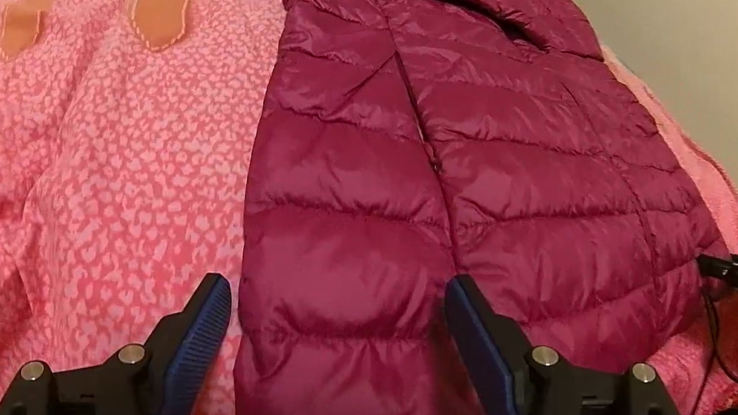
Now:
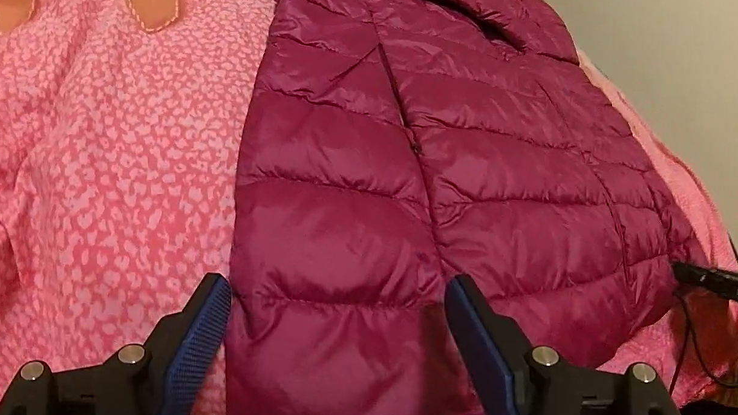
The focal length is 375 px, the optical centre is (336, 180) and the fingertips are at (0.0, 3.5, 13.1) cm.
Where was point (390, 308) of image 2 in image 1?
[405, 340]
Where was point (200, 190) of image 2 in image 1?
[207, 218]
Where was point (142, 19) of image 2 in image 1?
[147, 38]
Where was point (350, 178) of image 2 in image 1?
[364, 202]
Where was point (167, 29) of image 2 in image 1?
[173, 47]
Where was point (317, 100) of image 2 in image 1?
[330, 117]
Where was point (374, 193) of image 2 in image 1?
[389, 218]
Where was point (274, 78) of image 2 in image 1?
[283, 96]
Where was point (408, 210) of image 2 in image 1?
[426, 233]
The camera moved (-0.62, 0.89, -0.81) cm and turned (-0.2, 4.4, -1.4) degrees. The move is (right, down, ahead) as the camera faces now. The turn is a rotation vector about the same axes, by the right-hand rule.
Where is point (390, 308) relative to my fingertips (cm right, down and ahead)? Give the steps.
Same point in image 1: (405, 340)
Lens distortion: too large to triangulate
Estimated depth ≈ 12.8 cm
Right of the camera ≈ 1.9 cm
Down from the camera ≈ 4.6 cm
From the fingertips = (right, down, depth) - fingertips = (1.9, 4.6, 12.8) - (0.0, 3.5, 13.1) = (1.9, 1.1, -0.3) cm
Between the fingers? yes
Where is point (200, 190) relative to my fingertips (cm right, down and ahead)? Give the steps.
Same point in image 1: (207, 218)
Lens distortion: small
With the camera's turn undone = (207, 218) rotated by (0.2, -4.4, 1.4) degrees = (173, 214)
Shift in x = 173 - 200 = -27 px
Pixels from centre = 173 - 336 = -163 px
Depth = (focal length × move right - pixels from centre × move ahead) / shift = (375 × (-0.62) - (-163) × (-0.81)) / (-27) = (-232.5 - 132.03) / (-27) = -364.53 / (-27) = 13.5 cm
Right of the camera ≈ -5.1 cm
Down from the camera ≈ 0.4 cm
From the fingertips = (right, down, depth) - fingertips = (-5.1, 0.4, 13.5) - (0.0, 3.5, 13.1) = (-5.1, -3.1, 0.4) cm
Between the fingers? no
